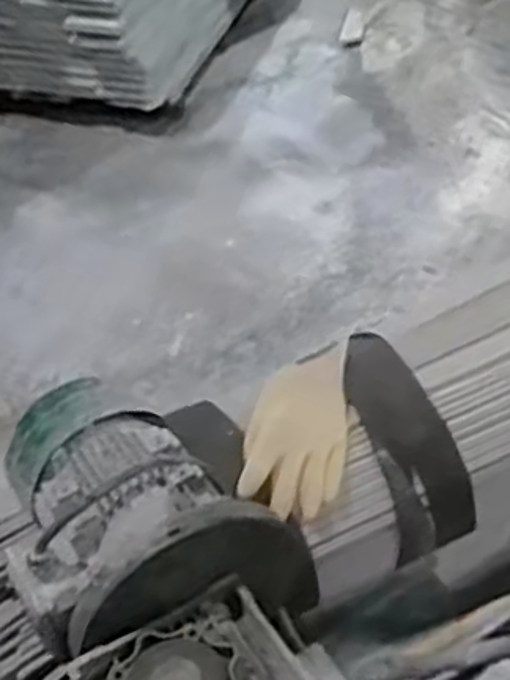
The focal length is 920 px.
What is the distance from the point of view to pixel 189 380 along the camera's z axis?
2029 mm

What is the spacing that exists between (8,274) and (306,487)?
1.608 m

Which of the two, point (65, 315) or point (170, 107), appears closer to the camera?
point (65, 315)

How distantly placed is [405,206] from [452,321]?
1351mm

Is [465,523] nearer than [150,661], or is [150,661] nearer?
[150,661]

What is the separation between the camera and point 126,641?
0.669 metres

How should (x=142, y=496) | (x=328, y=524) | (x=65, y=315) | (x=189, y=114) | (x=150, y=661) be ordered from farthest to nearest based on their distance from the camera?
1. (x=189, y=114)
2. (x=65, y=315)
3. (x=328, y=524)
4. (x=142, y=496)
5. (x=150, y=661)

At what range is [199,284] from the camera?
2.203 meters

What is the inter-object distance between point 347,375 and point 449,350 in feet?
0.390

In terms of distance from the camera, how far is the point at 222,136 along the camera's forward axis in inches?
104.12

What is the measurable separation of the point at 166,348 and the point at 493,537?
1044 millimetres

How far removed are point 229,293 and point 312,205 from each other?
379mm

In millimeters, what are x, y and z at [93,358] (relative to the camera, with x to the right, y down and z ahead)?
(-350, 41, 2042)

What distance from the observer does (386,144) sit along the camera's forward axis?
8.412 ft

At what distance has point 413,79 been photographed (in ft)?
8.983

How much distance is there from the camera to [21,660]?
910mm

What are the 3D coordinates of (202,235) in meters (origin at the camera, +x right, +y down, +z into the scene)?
(-0.128, -0.254, 2.311)

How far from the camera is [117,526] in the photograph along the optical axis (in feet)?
2.409

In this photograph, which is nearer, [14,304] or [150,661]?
[150,661]

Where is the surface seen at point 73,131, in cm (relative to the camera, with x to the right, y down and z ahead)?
(-52.1, -59.6, 277.5)

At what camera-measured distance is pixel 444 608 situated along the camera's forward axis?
1.019 m

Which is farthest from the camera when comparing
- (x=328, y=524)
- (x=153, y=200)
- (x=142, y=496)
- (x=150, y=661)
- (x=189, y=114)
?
(x=189, y=114)

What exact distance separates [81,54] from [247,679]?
225.7 cm
